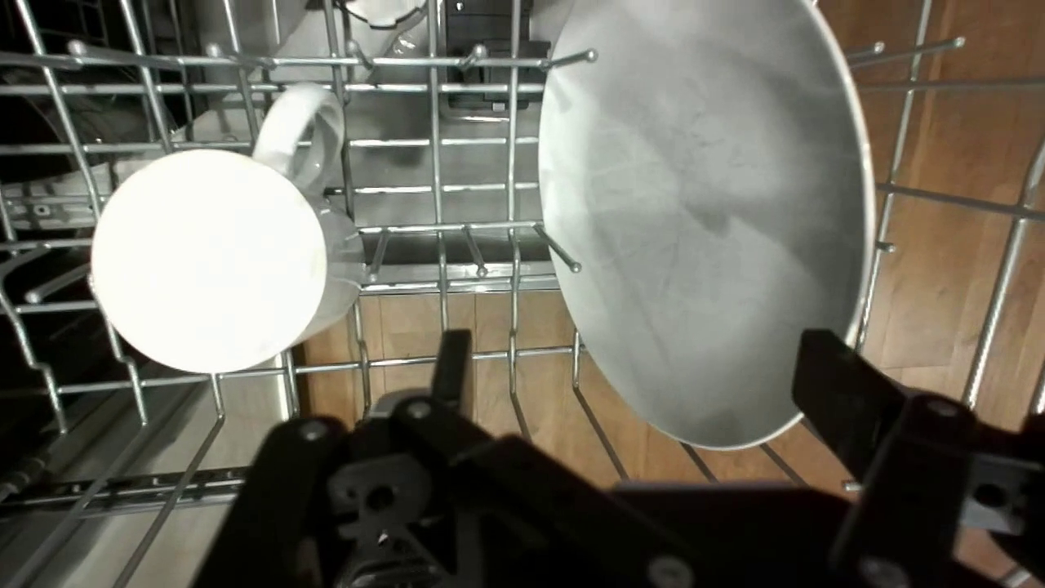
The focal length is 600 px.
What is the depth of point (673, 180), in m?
0.242
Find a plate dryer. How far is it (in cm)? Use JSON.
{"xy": [514, 187], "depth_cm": 33.6}
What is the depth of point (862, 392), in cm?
13.0
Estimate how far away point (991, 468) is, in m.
0.110
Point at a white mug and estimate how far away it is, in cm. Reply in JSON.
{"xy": [209, 261], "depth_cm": 22.2}
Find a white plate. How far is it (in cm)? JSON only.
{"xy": [703, 205], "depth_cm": 23.0}
